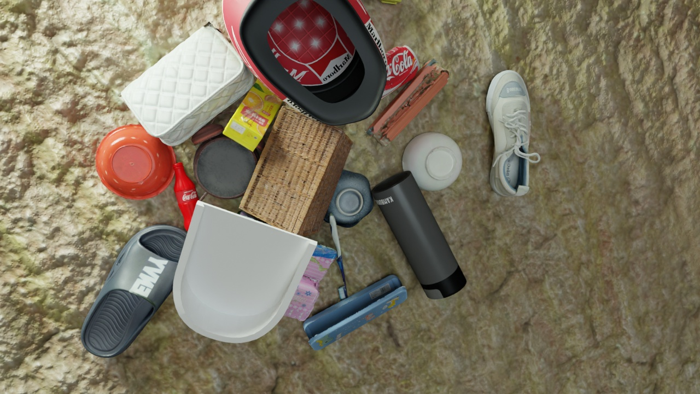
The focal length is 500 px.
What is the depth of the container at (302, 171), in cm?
84.9
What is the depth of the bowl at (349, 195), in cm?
91.9
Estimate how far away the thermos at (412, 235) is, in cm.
94.3
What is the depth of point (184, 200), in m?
0.851
